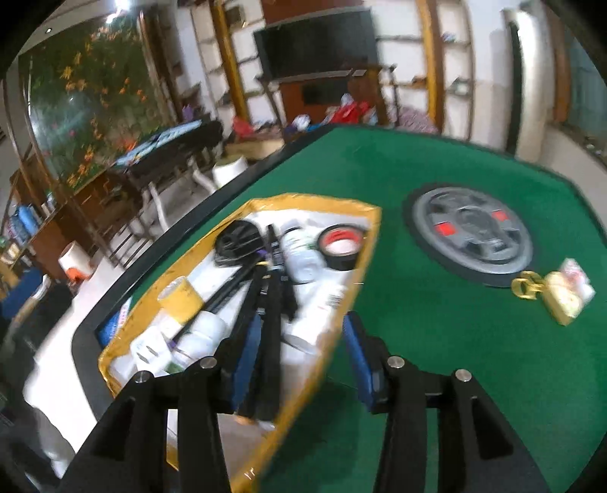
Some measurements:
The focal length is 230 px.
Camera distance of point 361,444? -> 12.1 centimeters
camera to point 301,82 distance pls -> 186.1 centimeters
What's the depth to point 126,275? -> 28.5 centimeters
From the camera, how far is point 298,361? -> 17.3 centimeters
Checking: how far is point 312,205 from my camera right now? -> 27.6 centimeters
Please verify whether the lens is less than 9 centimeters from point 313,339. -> No
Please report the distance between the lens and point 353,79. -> 108.3 centimeters
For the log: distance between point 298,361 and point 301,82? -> 247.2 centimeters
